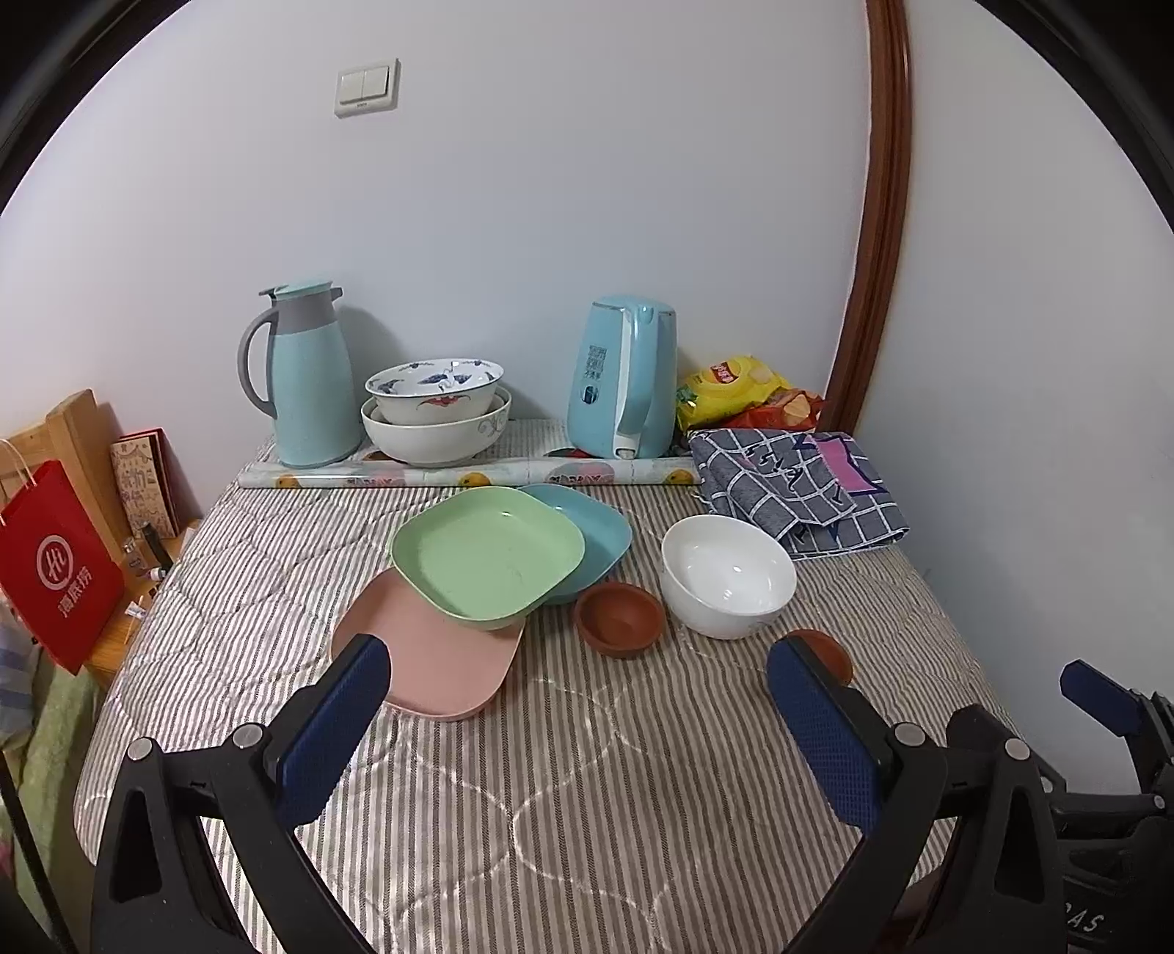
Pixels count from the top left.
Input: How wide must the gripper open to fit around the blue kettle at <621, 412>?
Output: About 0.129 m.
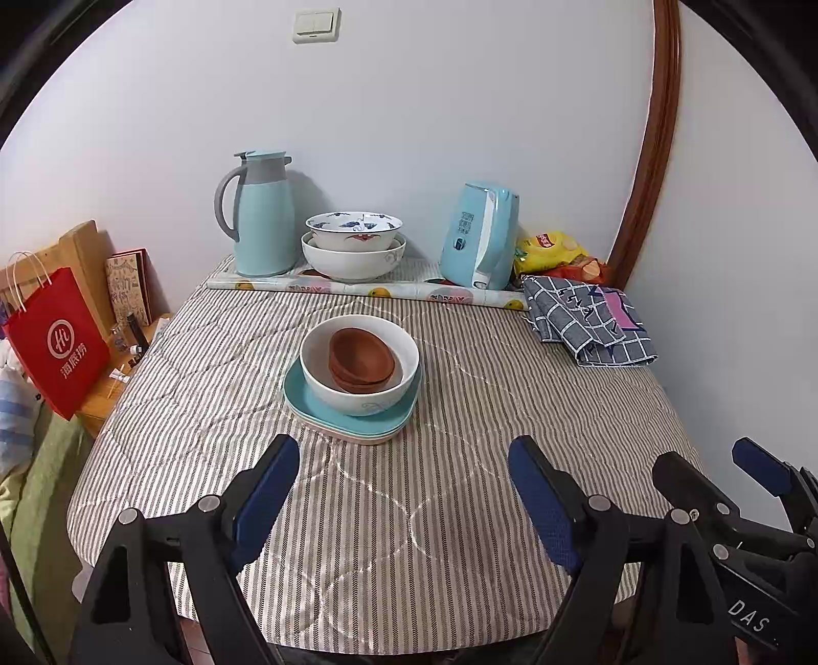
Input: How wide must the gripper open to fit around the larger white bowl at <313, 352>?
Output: About 0.118 m.
